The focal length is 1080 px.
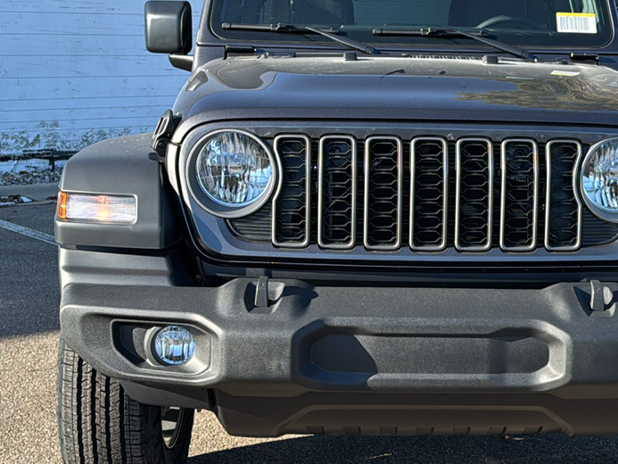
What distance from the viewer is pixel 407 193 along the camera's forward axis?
9.80ft

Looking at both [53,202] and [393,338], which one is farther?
[53,202]

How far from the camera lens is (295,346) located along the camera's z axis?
2.77 meters

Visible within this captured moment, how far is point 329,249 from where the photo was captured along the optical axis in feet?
9.91

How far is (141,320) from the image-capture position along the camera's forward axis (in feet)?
9.50

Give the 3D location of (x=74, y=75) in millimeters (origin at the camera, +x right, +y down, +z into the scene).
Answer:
(-2992, -2022, 14383)

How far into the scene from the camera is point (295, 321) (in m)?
2.78

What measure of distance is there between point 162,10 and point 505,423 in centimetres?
221

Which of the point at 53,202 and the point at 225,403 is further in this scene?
the point at 53,202

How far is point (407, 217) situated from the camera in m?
3.00

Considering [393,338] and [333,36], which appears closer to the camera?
[393,338]

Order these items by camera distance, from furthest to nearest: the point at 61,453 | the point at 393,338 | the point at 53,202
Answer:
the point at 53,202 → the point at 61,453 → the point at 393,338

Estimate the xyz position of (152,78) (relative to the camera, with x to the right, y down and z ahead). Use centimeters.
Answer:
(-210, -209, 1503)

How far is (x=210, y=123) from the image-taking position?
3.04 meters

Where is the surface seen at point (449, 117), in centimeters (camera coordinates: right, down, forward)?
(39, -32, 297)

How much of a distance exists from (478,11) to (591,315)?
1850 mm

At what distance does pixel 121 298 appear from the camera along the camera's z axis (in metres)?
2.92

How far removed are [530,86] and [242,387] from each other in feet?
4.22

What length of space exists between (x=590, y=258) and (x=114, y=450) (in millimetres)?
1509

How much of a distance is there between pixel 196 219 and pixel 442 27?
157 cm

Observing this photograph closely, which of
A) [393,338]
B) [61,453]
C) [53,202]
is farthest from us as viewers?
[53,202]

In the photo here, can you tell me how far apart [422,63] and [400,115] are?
2.39 ft

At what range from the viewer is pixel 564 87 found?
329 cm
